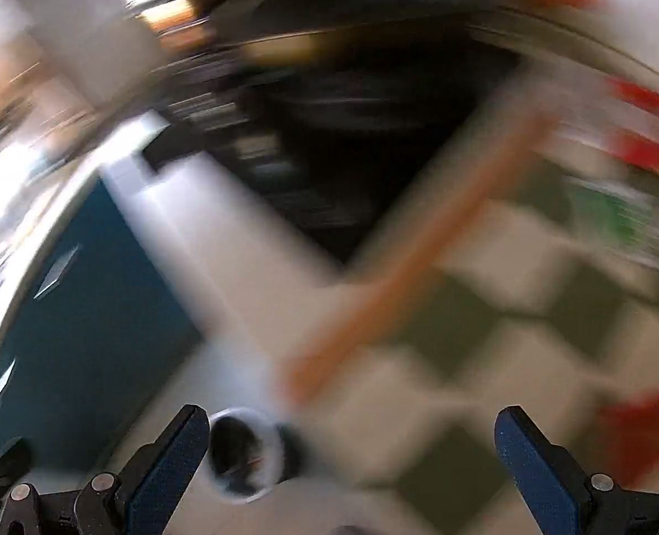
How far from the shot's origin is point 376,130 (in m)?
0.36

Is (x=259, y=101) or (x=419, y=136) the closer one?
(x=419, y=136)

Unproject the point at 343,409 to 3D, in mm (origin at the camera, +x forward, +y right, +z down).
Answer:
(256, 10, 109)

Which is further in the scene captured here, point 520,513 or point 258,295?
point 258,295

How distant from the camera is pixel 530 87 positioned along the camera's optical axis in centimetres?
32.3

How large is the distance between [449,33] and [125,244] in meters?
0.89

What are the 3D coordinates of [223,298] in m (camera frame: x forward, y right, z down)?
(0.340, -0.106, 0.029)

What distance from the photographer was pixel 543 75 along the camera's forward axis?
32.3 centimetres

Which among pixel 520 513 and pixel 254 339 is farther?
pixel 254 339

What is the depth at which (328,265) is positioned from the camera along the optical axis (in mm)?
313

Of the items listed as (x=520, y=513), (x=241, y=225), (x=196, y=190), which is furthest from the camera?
(x=196, y=190)

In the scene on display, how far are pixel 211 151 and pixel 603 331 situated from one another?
49.7 cm

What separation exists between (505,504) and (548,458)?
0.576 ft

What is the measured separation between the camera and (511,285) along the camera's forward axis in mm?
252

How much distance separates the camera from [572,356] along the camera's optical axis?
21.4 cm

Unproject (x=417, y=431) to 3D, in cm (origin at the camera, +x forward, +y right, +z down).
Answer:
(23.1, 6.4, 11.9)

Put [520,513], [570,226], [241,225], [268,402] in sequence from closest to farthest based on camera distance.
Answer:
[520,513]
[570,226]
[241,225]
[268,402]

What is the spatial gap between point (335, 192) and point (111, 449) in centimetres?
147.0

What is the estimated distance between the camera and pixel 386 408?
24.5 centimetres

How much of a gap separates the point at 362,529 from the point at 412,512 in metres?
0.84

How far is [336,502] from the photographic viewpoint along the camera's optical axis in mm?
874

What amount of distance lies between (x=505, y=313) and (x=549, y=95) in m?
0.27

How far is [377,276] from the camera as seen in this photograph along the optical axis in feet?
0.96
